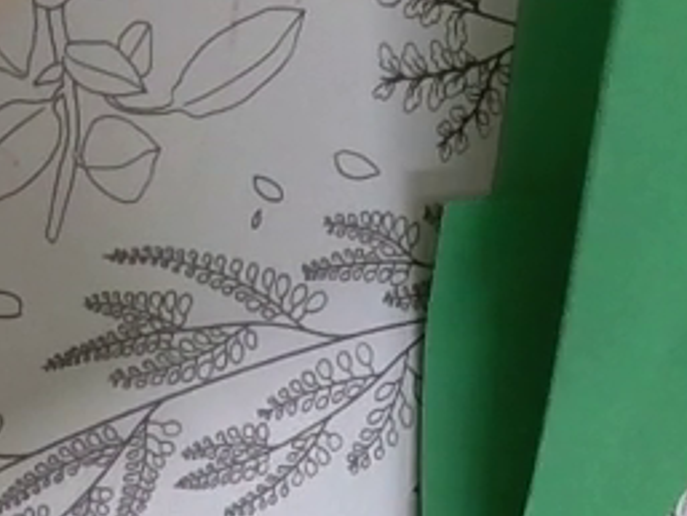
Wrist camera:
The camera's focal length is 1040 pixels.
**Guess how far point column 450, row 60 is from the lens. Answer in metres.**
0.141 m or so.

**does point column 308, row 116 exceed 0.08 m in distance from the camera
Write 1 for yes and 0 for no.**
1

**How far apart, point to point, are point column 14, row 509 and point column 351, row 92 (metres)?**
Estimated: 0.064 m.

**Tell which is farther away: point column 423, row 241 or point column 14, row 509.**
Point column 423, row 241 is further away.

